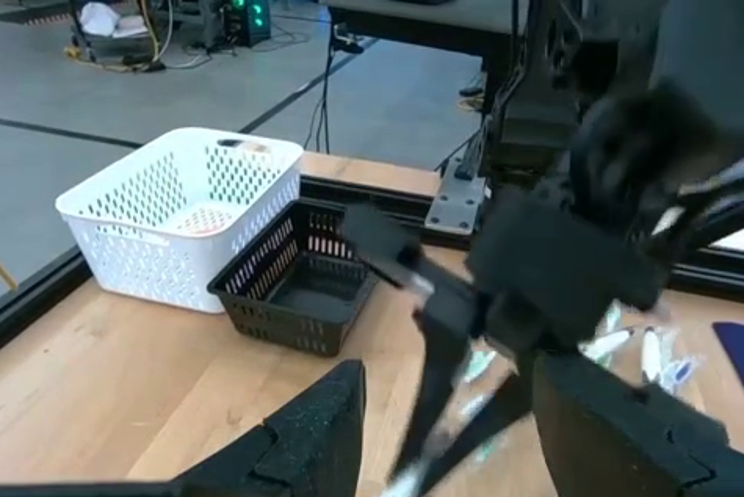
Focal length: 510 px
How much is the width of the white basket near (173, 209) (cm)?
Around 15.4cm, I'd say.

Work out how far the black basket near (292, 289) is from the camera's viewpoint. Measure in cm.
Its depth is about 46.5cm.

